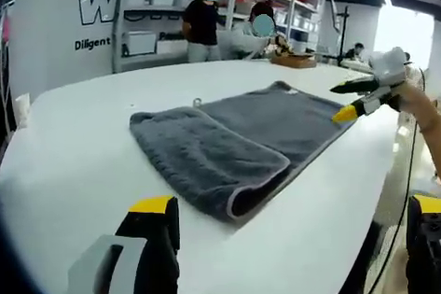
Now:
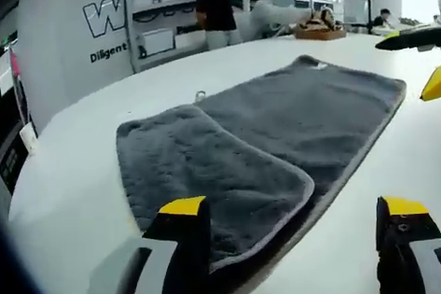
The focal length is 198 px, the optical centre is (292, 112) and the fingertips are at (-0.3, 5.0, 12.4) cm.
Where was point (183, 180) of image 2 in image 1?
[202, 155]
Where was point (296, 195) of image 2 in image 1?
[279, 165]
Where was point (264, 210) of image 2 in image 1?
[259, 170]
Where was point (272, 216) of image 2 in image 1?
[264, 173]
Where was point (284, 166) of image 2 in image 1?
[269, 150]
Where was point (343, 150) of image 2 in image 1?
[307, 147]
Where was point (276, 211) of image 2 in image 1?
[266, 171]
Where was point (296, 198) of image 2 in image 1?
[278, 166]
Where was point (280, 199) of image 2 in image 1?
[269, 166]
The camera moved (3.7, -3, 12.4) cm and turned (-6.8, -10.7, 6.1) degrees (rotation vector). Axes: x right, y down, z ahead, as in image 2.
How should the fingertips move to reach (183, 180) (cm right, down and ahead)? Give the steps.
Same point in image 1: (202, 155)
Lens distortion: too large to triangulate
Estimated depth ≈ 17.6 cm
Right of the camera ≈ -11.4 cm
Down from the camera ≈ 7.1 cm
Offset = (right, down, depth) - fingertips = (-11.4, 7.1, 17.6) - (-0.3, 5.0, 12.4) = (-11.1, 2.1, 5.2) cm
Between the fingers? no
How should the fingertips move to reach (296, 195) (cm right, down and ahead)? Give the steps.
Same point in image 1: (279, 165)
Lens distortion: small
Without the rotation = (279, 165) rotated by (6.8, 10.7, -6.1) degrees = (320, 140)
Shift in y = 140 - 195 = -55 px
Pixels from centre = 140 - 112 = 28 px
Depth = (focal length * move down - pixels from centre * move ahead) / shift = (198 * (-3) - 28 * 12.4) / (-55) = (-594 - 347.2) / (-55) = -941.2 / (-55) = 17.1 cm
Right of the camera ≈ 0.4 cm
Down from the camera ≈ 7.6 cm
Offset = (right, down, depth) - fingertips = (0.4, 7.6, 17.1) - (-0.3, 5.0, 12.4) = (0.7, 2.6, 4.7) cm
Between the fingers? no
